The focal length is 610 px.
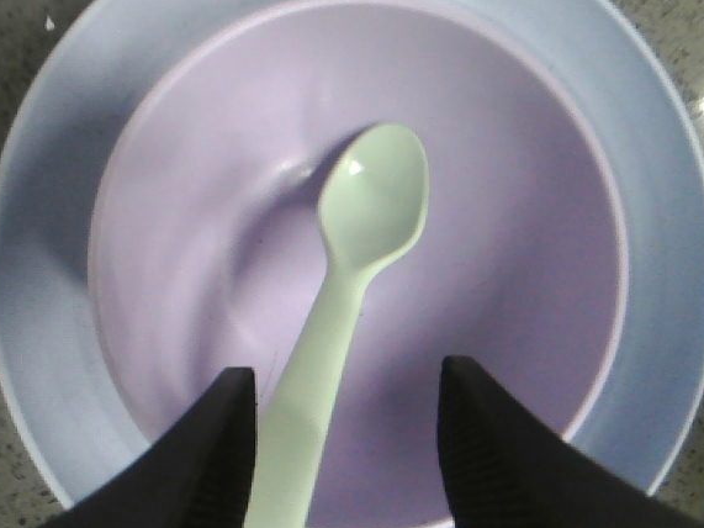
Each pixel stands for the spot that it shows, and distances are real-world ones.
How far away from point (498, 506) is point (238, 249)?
0.416ft

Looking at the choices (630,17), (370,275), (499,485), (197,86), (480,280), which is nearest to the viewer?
(499,485)

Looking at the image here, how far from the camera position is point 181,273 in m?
0.181

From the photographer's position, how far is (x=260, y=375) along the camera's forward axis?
197 mm

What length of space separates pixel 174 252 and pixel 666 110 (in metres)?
0.162

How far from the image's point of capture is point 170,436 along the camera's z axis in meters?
0.088

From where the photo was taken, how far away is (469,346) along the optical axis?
7.65 inches

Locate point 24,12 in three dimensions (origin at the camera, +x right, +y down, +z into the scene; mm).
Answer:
(-107, -82, 196)

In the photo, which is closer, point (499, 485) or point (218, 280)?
point (499, 485)

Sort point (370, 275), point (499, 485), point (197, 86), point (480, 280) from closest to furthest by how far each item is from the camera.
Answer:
point (499, 485)
point (197, 86)
point (370, 275)
point (480, 280)

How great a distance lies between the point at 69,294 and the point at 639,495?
158 mm

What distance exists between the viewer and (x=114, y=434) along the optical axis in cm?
18.3

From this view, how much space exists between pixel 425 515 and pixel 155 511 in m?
0.101

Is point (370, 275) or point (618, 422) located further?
point (618, 422)

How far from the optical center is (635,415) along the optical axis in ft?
0.681

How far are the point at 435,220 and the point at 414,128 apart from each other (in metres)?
0.033

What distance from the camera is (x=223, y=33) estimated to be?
147 mm

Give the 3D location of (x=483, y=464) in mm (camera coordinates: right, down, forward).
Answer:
(20, 31, 95)

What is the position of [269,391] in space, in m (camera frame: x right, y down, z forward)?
(-0.027, 0.041, 0.197)

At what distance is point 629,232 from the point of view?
0.211 m

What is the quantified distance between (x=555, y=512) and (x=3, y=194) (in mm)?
159

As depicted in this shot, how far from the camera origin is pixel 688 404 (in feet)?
0.649
